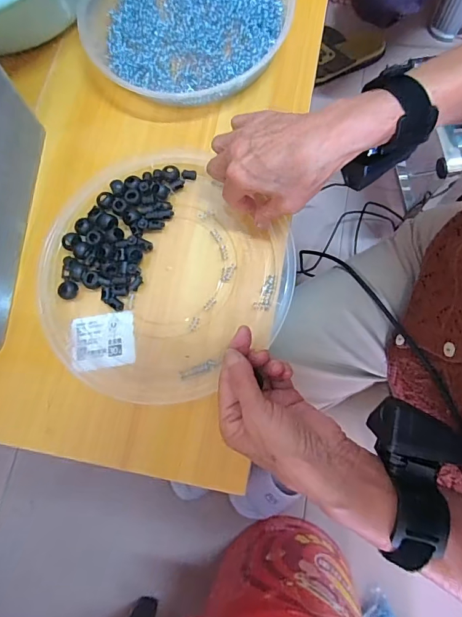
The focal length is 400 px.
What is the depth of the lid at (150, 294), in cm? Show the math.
Opposite edges: (38, 277), (294, 277)
Real span ~ 24.3 cm
Apparent span = 294 - 38 = 256 px
Depth = focal length * real span / apparent span = 400 * 24.3 / 256 = 38.0 cm
